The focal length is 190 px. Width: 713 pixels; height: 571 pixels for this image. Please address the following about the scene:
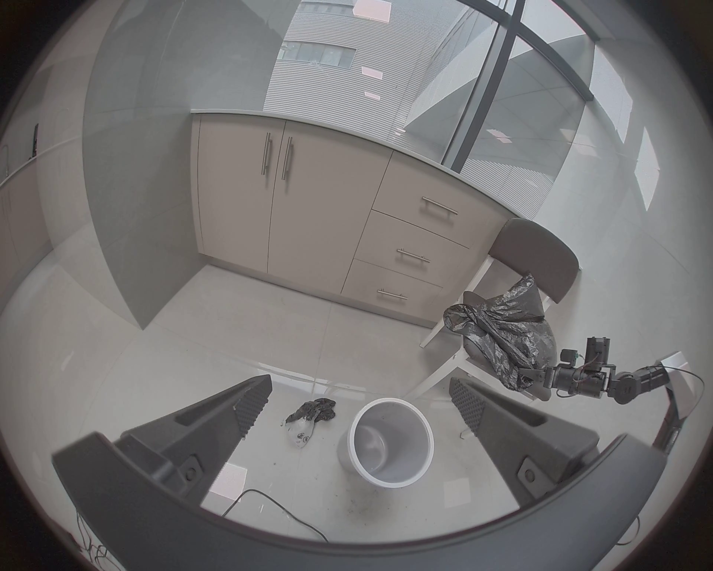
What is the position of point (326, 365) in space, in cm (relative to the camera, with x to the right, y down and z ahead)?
(-12.4, 33.2, 75.7)

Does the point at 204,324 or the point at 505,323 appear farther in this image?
the point at 204,324

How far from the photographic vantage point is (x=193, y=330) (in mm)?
646

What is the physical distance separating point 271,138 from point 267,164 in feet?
0.315

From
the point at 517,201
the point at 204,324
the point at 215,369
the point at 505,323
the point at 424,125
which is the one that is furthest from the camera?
the point at 517,201

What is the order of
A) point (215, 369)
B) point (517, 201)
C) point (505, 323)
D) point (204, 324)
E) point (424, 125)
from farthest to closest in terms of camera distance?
point (517, 201) > point (424, 125) > point (204, 324) > point (215, 369) > point (505, 323)

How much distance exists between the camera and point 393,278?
2.835ft

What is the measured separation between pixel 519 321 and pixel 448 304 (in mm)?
440

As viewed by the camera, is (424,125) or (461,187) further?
(424,125)

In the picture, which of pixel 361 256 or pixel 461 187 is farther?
pixel 361 256

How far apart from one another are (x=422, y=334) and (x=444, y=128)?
1201mm

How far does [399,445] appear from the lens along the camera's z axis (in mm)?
500

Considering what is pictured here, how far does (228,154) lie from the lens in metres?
0.553

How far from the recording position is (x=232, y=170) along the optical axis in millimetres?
592

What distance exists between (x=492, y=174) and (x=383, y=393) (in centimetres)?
137.3

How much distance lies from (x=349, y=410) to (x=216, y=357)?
549mm

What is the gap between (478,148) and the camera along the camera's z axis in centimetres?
85.4

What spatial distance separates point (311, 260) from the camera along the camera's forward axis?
832 millimetres

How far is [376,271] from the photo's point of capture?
2.784 ft

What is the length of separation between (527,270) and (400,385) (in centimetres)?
71.2

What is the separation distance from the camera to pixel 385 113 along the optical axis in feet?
2.695

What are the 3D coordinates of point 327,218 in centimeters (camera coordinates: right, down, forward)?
(-11.2, -25.6, 71.1)

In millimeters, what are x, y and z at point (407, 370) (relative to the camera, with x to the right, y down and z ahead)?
(243, 407, 855)
